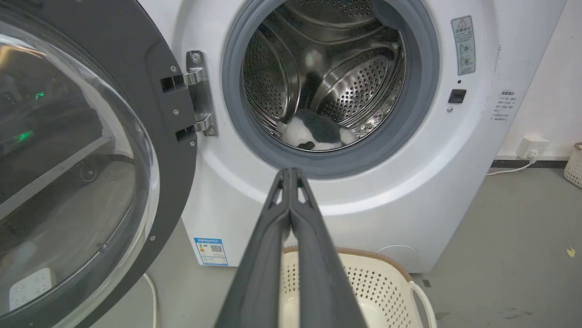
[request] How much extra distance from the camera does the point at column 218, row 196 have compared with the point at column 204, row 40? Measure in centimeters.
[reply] 12.9
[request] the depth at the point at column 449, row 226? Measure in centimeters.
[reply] 46.9
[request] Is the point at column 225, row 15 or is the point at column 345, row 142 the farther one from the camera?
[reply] point at column 345, row 142
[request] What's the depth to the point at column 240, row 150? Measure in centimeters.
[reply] 42.6
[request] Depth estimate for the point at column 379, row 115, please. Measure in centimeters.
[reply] 46.0
